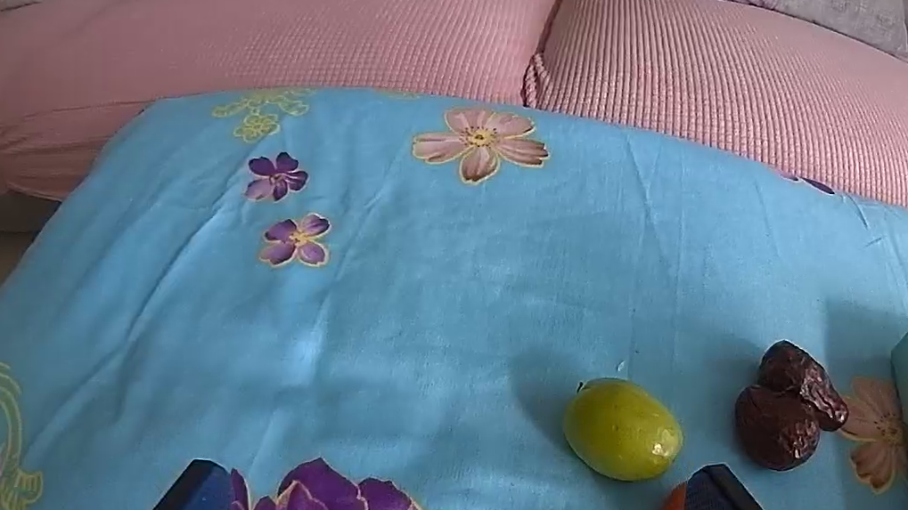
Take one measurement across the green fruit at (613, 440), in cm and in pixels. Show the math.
Real size ≈ 3.7 cm
Edge pixels: (591, 468), (650, 395)
Apparent size = √((650 - 591)² + (468 - 395)²) = 94 px
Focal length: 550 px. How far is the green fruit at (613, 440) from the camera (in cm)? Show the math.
Distance from the camera = focal length × real size / apparent size = 550 × 3.7 / 94 = 21.6 cm
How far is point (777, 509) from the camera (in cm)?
20.2
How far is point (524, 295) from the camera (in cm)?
27.6
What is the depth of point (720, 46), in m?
0.483
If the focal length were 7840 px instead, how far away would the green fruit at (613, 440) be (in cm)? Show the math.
Distance from the camera = focal length × real size / apparent size = 7840 × 3.7 / 94 = 308.6 cm
